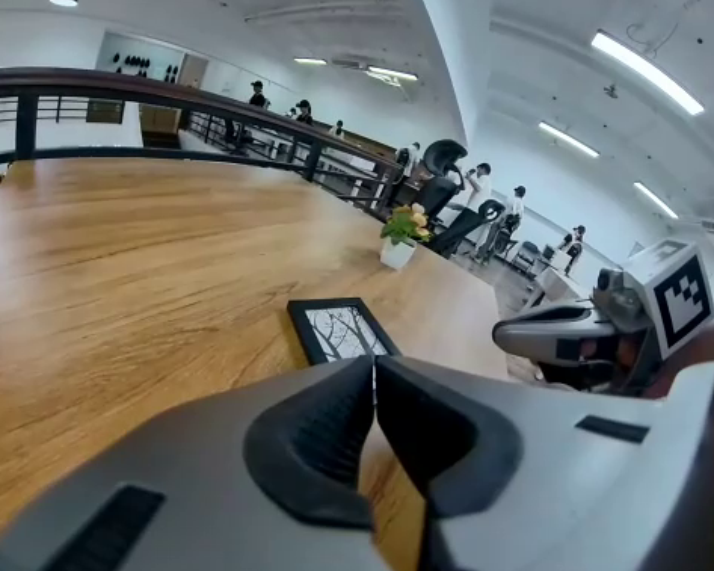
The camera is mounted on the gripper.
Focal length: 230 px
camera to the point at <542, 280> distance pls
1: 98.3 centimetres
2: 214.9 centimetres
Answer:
2
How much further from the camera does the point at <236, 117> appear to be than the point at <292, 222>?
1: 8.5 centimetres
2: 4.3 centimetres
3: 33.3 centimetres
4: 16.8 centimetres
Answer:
4
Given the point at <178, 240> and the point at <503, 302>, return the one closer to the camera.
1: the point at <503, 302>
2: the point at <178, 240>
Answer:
2
